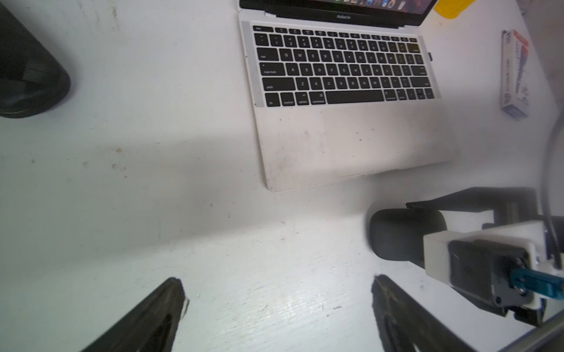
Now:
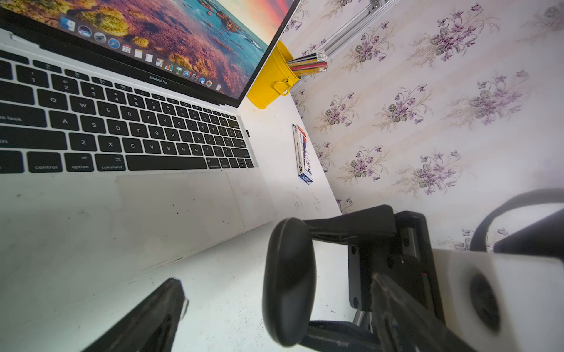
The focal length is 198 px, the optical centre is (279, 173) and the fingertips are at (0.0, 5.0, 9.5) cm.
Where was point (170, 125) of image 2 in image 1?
[353, 61]
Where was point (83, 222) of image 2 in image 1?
[308, 139]
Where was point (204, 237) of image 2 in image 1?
[380, 162]
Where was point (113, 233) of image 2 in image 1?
[322, 149]
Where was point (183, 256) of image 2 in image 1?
[365, 174]
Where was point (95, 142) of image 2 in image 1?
[308, 82]
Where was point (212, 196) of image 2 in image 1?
[388, 128]
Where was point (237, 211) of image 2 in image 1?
[411, 144]
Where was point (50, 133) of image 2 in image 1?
[287, 79]
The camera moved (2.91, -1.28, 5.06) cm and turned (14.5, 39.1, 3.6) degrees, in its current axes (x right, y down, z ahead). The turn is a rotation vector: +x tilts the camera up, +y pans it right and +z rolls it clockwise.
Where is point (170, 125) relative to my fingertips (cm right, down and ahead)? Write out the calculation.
Match in image 1: (353, 61)
Lens distortion: small
Without the rotation = (353, 61) rotated by (-14.5, -39.1, -3.6) degrees = (206, 122)
Disparity in x = 206 - 170 = 36 px
Pixels from centre = 206 - 279 = -73 px
Depth = (focal length * move right - pixels from centre * move ahead) / disparity = (198 * 2.91 - (-73) * 5.06) / 36 = (576.18 - (-369.38)) / 36 = 945.56 / 36 = 26.3 cm
Right of the camera ~ -14.5 cm
Down from the camera ~ -5.9 cm
From the fingertips = (right, down, depth) - fingertips = (-14.5, -5.9, 26.3) - (0.0, 5.0, 9.5) = (-14.5, -10.9, 16.8) cm
Would closing now pinch that exact spot? no
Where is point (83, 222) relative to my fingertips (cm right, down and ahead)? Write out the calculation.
Match in image 1: (308, 139)
Lens distortion: small
Without the rotation = (308, 139) rotated by (-14.5, -39.1, -3.6) degrees = (160, 193)
Disparity in x = 160 - 83 = 77 px
Pixels from centre = 160 - 279 = -119 px
Depth = (focal length * move right - pixels from centre * move ahead) / disparity = (198 * 2.91 - (-119) * 5.06) / 77 = (576.18 - (-602.14)) / 77 = 1178.32 / 77 = 15.3 cm
Right of the camera ~ -15.1 cm
Down from the camera ~ 3.6 cm
From the fingertips = (right, down, depth) - fingertips = (-15.1, 3.6, 15.3) - (0.0, 5.0, 9.5) = (-15.1, -1.4, 5.8) cm
Would closing now pinch that exact spot? no
